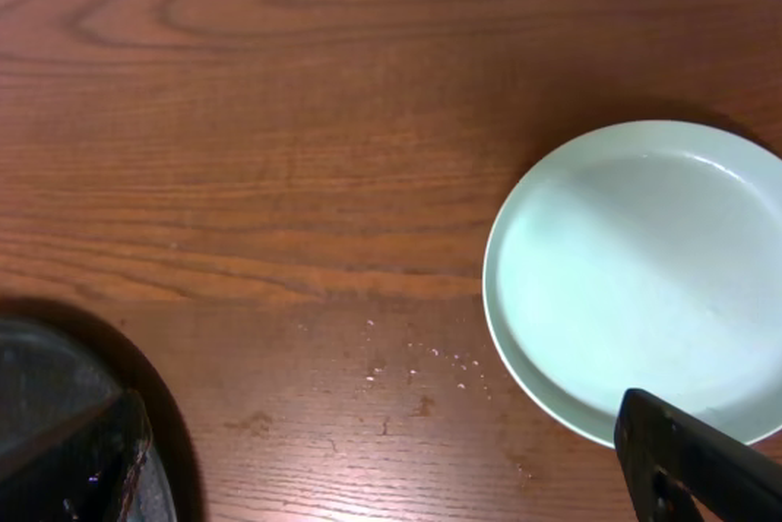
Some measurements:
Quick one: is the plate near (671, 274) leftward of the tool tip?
no
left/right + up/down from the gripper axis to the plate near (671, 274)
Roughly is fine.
Go 18cm to the right and 6cm down.
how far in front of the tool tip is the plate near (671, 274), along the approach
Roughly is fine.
18cm more.
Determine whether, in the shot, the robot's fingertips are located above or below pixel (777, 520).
The robot's fingertips appear above pixel (777, 520) in the shot.
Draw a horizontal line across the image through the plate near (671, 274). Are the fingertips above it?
No.
